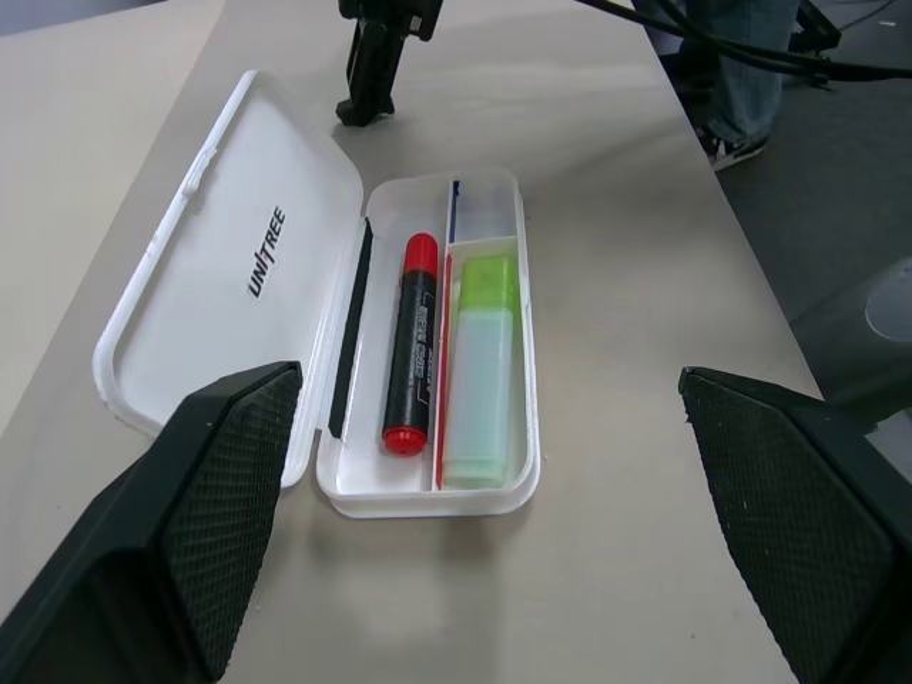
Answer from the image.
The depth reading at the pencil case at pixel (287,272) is 8 inches.
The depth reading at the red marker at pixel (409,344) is 9 inches.
